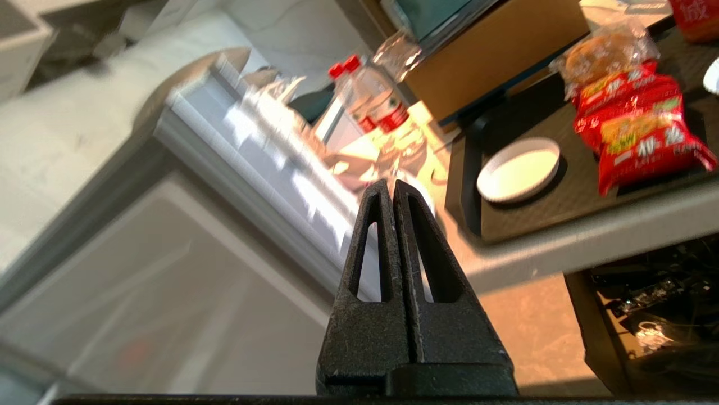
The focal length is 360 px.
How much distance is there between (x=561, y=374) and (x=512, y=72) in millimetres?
912

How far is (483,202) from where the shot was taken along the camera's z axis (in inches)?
19.78

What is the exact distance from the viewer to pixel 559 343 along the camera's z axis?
112.5cm

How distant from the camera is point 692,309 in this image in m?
0.958

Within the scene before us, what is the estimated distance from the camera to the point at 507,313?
51.94 inches

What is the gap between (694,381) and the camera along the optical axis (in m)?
0.873

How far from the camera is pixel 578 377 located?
102.5 centimetres

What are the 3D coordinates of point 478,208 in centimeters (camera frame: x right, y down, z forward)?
(16.5, 0.9, 50.4)

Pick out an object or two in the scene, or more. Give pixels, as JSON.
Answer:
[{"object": "white dish", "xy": [518, 169]}, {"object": "dark tray", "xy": [538, 213]}]

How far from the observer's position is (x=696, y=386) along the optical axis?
2.833ft

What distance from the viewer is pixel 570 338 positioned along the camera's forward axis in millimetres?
1113

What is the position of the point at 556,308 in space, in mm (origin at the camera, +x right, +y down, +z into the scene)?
(667, 359, 1217)
